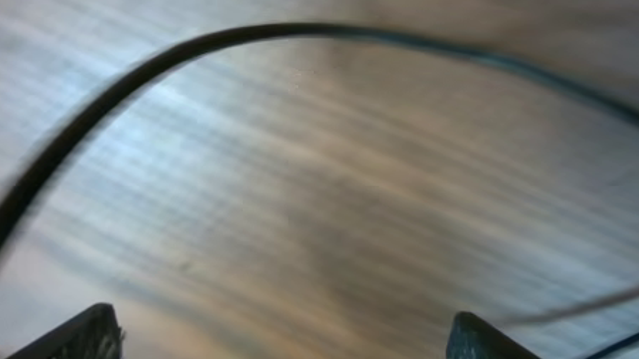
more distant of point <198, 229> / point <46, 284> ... Point <46, 284>.
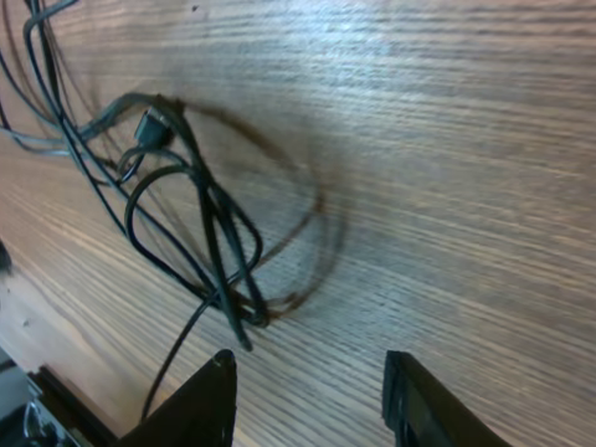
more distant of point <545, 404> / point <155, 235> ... Point <155, 235>.
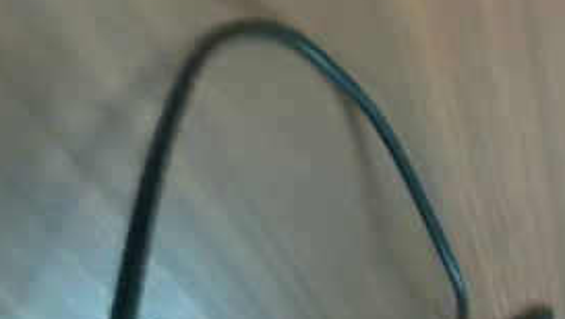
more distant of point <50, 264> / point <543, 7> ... Point <543, 7>.
